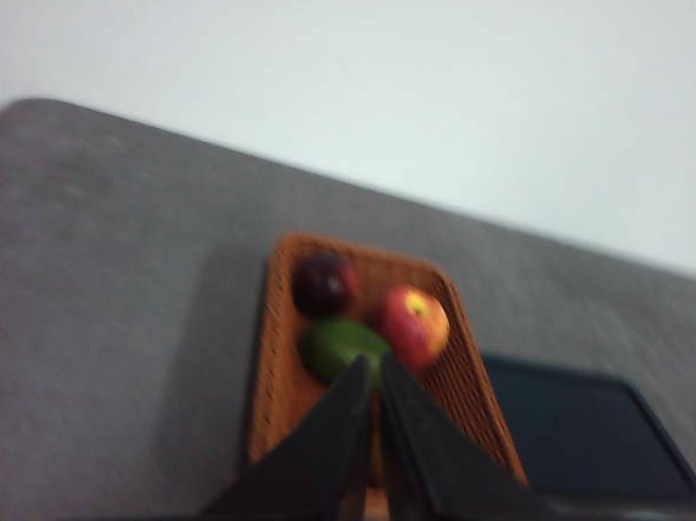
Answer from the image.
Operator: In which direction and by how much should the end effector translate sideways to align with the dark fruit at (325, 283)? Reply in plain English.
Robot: Roughly 0.048 meters to the left for the dark fruit at (325, 283).
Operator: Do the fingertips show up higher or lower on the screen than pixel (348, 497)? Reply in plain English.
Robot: The fingertips are higher in the camera image.
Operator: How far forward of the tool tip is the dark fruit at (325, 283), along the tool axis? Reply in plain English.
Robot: That'd be 0.339 meters.
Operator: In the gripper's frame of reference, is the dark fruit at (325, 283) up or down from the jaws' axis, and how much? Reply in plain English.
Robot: The TCP, moving up or down in the tool frame to center on the dark fruit at (325, 283), needs to go 0.136 meters down.
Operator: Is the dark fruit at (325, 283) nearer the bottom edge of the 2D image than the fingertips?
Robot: No.
